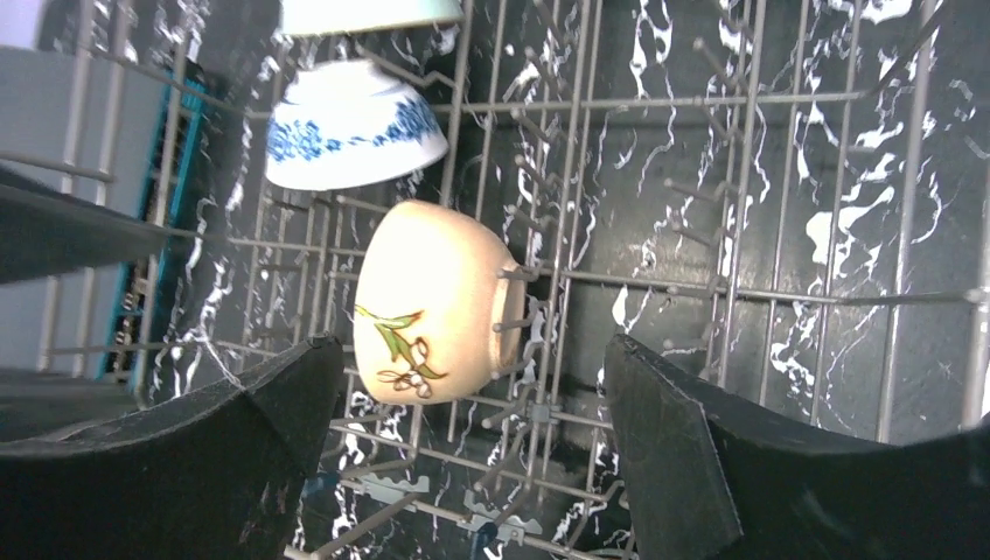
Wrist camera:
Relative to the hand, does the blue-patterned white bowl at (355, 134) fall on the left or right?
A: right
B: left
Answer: B
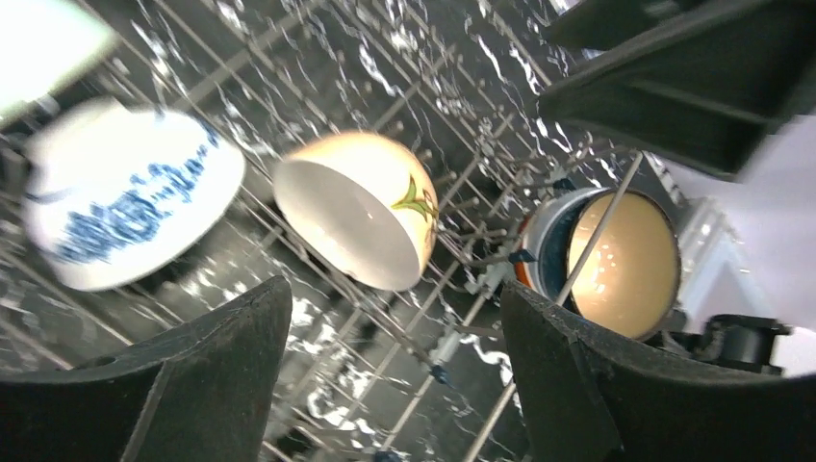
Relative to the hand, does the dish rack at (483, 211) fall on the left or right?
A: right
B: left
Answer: A
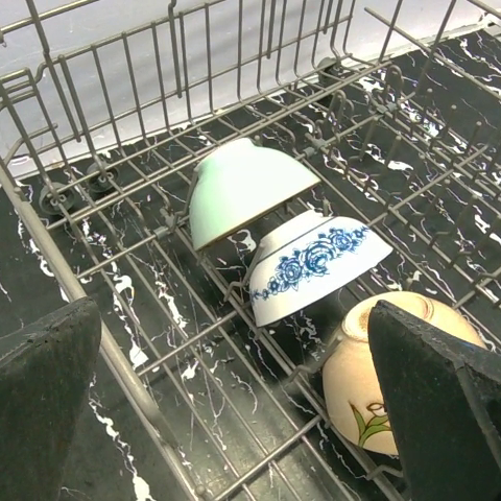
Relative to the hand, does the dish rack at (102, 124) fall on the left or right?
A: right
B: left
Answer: B
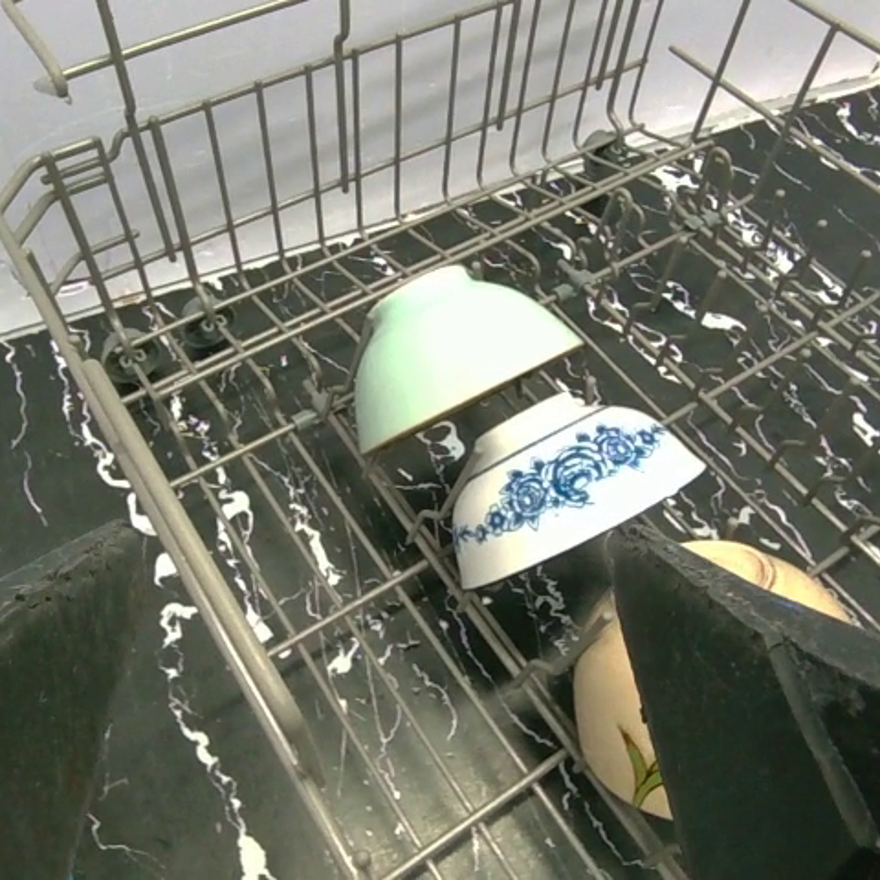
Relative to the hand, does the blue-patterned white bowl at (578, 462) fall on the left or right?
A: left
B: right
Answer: B
